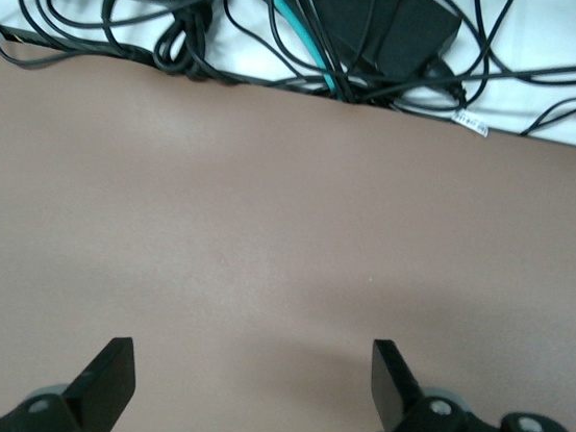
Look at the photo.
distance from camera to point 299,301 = 13 in
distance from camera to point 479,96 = 14 in
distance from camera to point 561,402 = 12 in
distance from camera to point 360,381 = 13 in
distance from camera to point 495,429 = 4 in
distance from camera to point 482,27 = 14 in
